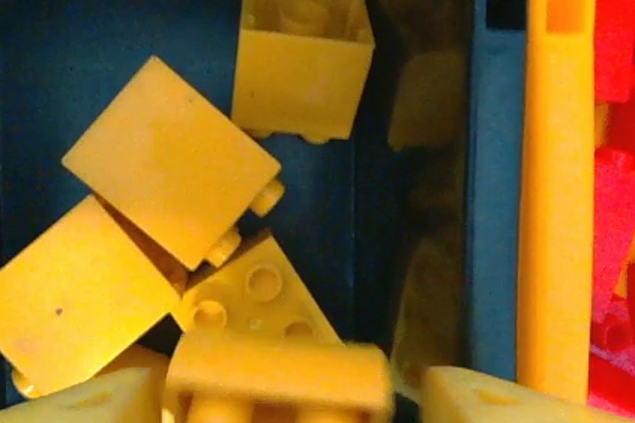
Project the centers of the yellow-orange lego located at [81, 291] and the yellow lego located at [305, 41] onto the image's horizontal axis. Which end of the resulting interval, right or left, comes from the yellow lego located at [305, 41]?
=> Right.
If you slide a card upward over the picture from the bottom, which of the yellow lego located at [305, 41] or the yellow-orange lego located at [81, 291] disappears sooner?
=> The yellow-orange lego.
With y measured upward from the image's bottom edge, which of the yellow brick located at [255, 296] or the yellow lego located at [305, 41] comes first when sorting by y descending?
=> The yellow lego.
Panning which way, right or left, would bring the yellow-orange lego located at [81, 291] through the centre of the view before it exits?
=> Left.
